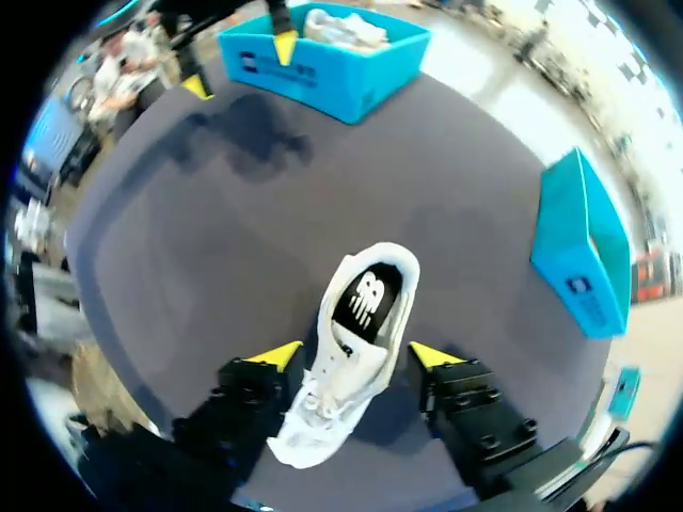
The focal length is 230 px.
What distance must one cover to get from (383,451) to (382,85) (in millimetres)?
592

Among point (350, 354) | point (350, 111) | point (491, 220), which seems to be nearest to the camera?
point (350, 354)

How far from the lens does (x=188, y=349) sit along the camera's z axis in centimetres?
23.4

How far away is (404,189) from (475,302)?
7.97 inches

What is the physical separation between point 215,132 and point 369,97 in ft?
0.943

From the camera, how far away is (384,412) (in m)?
0.254

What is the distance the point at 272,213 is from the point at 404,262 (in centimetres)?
20.2

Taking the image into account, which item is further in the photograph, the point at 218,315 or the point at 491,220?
the point at 491,220

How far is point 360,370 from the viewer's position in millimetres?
164

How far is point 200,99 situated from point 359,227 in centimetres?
49.4

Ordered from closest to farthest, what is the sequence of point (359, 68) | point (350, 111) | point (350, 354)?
point (350, 354) < point (359, 68) < point (350, 111)

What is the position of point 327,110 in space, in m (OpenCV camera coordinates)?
(-0.052, -0.267, 0.327)

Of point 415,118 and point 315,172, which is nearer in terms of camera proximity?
point 315,172

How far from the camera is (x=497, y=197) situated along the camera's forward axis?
350 millimetres

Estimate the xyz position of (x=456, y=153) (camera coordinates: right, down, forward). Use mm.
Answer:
(187, -205, 356)

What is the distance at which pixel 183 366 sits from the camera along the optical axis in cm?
22.6

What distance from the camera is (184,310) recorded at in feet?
0.800

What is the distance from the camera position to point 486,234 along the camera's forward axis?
329mm

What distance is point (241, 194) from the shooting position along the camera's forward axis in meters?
0.288

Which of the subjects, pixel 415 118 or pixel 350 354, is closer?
pixel 350 354

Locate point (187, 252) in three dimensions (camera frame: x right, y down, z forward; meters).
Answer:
(-0.248, -0.015, 0.261)

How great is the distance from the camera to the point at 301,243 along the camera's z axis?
0.286m

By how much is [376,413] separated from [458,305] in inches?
7.52
